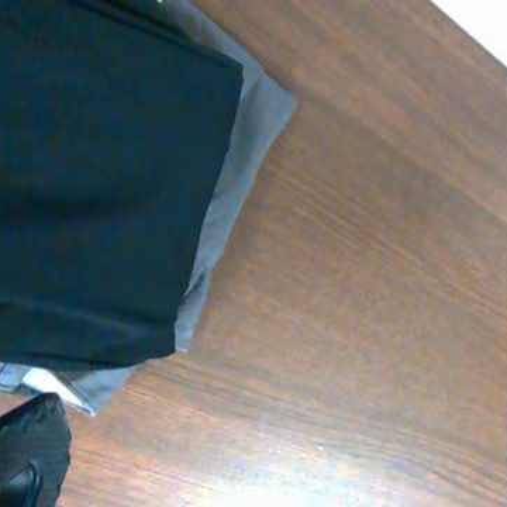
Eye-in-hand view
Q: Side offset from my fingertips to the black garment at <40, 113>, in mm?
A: 124 mm left
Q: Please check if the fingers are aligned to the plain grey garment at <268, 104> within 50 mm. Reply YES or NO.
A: YES
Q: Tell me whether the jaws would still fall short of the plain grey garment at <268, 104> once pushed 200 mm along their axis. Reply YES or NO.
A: YES
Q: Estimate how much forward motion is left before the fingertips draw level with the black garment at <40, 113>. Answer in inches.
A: Around 6.3 in
